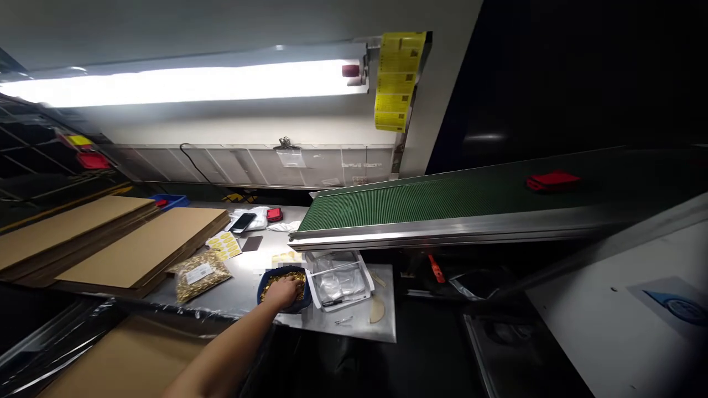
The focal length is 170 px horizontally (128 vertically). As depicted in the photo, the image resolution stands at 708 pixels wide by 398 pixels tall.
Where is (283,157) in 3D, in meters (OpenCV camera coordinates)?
(-0.314, -0.252, 0.794)

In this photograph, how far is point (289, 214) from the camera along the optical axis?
3.379ft

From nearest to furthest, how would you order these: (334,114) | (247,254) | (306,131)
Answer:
1. (334,114)
2. (306,131)
3. (247,254)

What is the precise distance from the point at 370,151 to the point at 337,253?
0.63 metres

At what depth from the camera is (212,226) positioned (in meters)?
0.90

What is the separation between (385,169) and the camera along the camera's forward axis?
30.74 inches

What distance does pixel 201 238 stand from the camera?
0.85 meters

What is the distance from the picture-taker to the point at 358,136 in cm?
68.2

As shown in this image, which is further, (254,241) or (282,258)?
(254,241)

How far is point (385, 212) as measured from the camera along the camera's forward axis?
2.320ft

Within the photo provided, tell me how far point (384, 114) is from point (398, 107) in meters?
0.04

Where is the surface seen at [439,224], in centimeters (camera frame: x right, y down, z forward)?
(24.7, 9.4, 47.7)

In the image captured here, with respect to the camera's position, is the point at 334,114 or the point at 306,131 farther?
the point at 306,131

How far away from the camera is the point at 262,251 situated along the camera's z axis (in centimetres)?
81.0

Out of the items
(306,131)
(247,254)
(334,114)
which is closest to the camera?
(334,114)

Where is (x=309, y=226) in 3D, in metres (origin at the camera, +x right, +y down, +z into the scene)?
(-0.173, 0.156, 0.715)

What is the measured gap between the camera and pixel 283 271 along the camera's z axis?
0.61 metres

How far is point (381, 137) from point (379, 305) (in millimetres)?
792

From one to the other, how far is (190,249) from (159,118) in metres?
0.82

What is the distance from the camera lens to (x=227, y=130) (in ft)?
2.54

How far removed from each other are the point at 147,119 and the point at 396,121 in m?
1.14

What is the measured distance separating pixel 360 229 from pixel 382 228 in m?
0.06

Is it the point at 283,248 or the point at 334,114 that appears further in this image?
the point at 283,248
